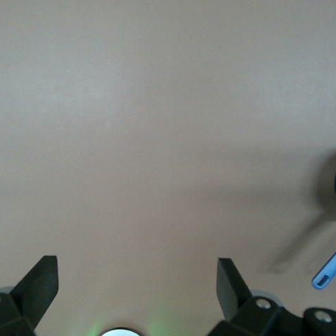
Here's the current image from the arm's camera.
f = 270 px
how far is it the point at (25, 110) to the point at (174, 177)
[inches] Digits only.

14.4

What's the distance between the point at (261, 263) and the point at (21, 269)? [inches] Digits only.

23.4

i need the depth for the point at (283, 263)
[inches] Digits only.

26.1

What's the spatial distance between the point at (68, 152) and the point at (283, 263)? [inches] Digits only.

22.6

What distance separates the point at (261, 263) from the camera? [inches] Digits only.

26.1

The point at (21, 269) or the point at (69, 39), which one's closer?

point at (69, 39)

the depth at the point at (174, 177)? [inches] Digits only.

24.4

Could you estimate how far the point at (68, 152) is from the camera? [inches] Digits only.

23.8

